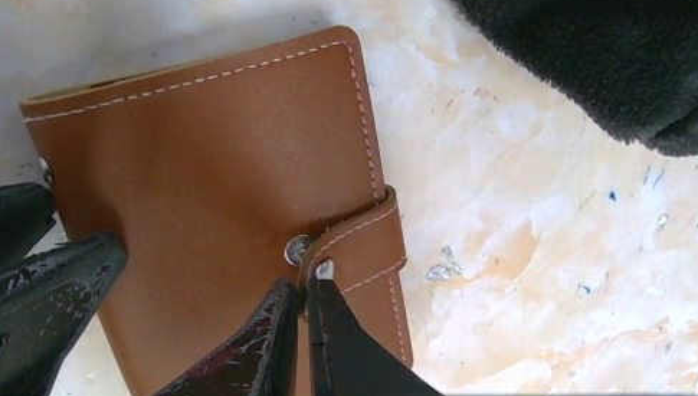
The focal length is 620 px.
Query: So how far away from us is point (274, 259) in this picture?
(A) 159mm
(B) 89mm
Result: A
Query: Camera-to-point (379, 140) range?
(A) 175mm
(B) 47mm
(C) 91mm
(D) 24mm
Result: A
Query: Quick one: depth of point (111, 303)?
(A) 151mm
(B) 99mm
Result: A
